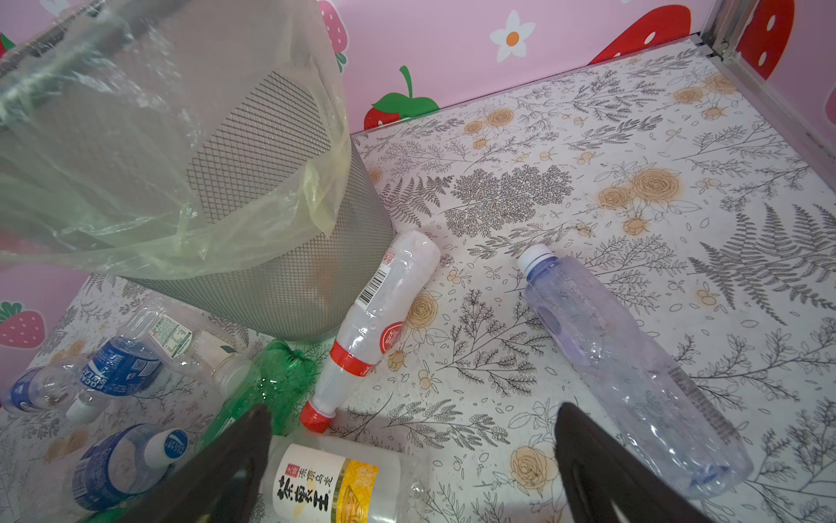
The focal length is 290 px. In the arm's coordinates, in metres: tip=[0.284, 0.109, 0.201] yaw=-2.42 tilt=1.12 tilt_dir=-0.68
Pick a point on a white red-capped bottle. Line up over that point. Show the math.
White red-capped bottle: at (370, 329)
Going straight down, the gripper lands at: (483, 458)
Offset right in the image ≈ -0.088 m
Offset up in the image ≈ 0.097 m
Image right, in the arm's axes = (cos(yaw), sin(yaw)) = (cos(-2.42), sin(-2.42)) = (-0.751, -0.661)
Image up, in the arm's axes = (-sin(yaw), cos(yaw)) = (0.661, -0.751)
Move = offset right · image right + offset up · image up = -0.088 · (-0.751, -0.661) + 0.097 · (0.661, -0.751) = (0.130, -0.015) m
Target = tip + move = (0.284, 0.109) + (0.130, -0.015) = (0.414, 0.094) m
Distance to move = √(0.130² + (-0.015)²) = 0.131 m
Lined up to begin with (within 0.02 m)? 0.131 ≥ 0.02, so no
